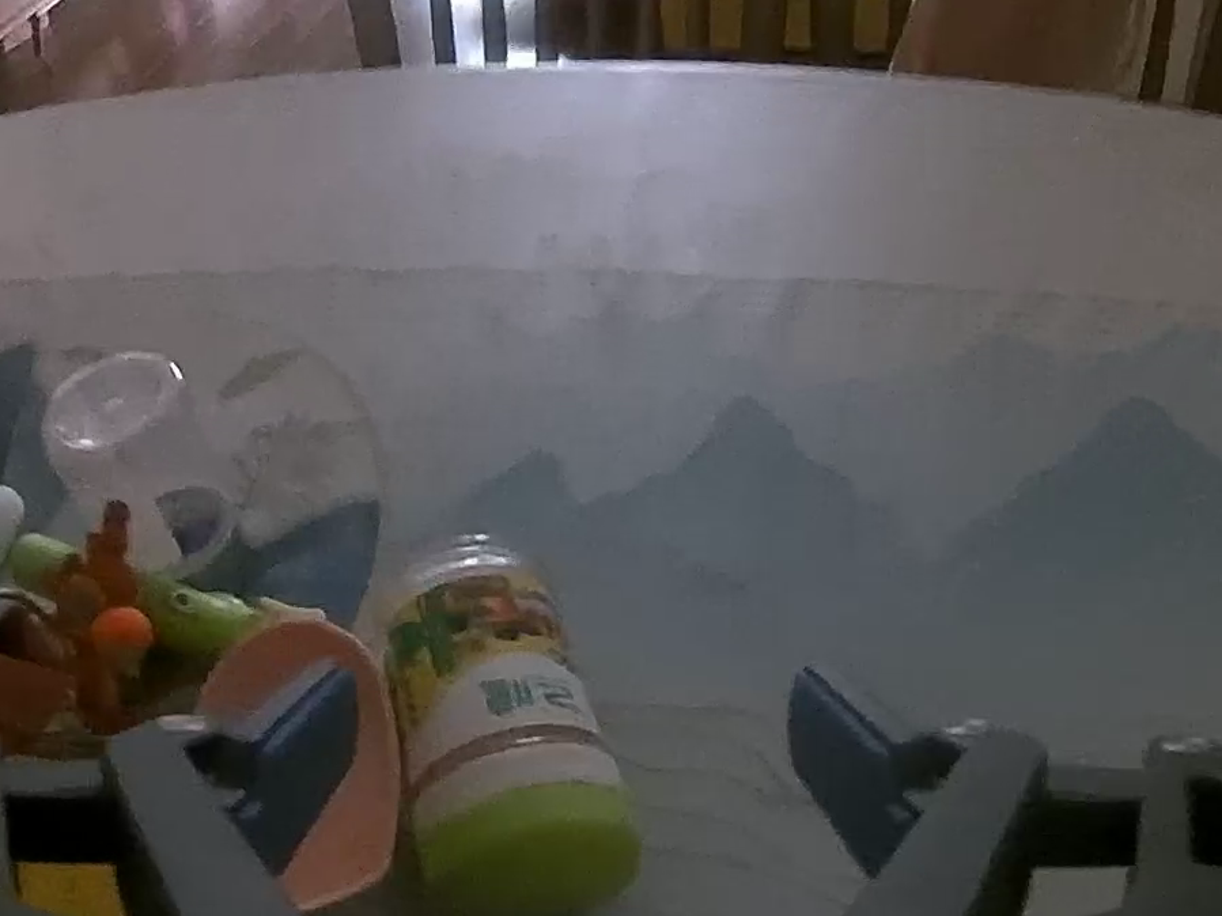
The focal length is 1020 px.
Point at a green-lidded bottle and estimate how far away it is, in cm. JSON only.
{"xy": [518, 801], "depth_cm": 17.9}
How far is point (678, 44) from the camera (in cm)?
170.5
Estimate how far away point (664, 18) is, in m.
1.740
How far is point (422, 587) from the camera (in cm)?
21.8
